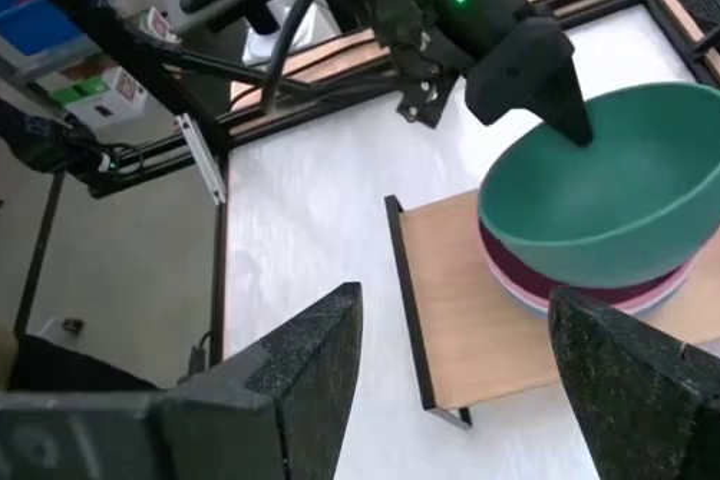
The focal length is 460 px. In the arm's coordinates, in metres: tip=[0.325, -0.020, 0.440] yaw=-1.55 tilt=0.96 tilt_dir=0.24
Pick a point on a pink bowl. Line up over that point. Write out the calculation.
Pink bowl: at (524, 282)
Going straight down, the gripper lands at: (553, 470)
Offset right in the image: about 0.005 m (as if seen from straight overhead; perspective puts the point's pixel left of the landing spot)
Offset up in the image: about 0.107 m
Image right, in the arm's axes = (cos(yaw), sin(yaw)) = (cos(-1.55), sin(-1.55)) = (0.021, -1.000)
Image up, in the arm's axes = (-sin(yaw), cos(yaw)) = (1.000, 0.021)
Move = offset right * image right + offset up * image up = 0.005 * (0.021, -1.000) + 0.107 * (1.000, 0.021) = (0.107, -0.003) m
Target = tip + move = (0.325, -0.020) + (0.107, -0.003) = (0.432, -0.023) m
Distance to move = sqrt(0.107^2 + (-0.003)^2) = 0.107 m
Lined up before the move (within 0.02 m)? 0.107 >= 0.02, so no
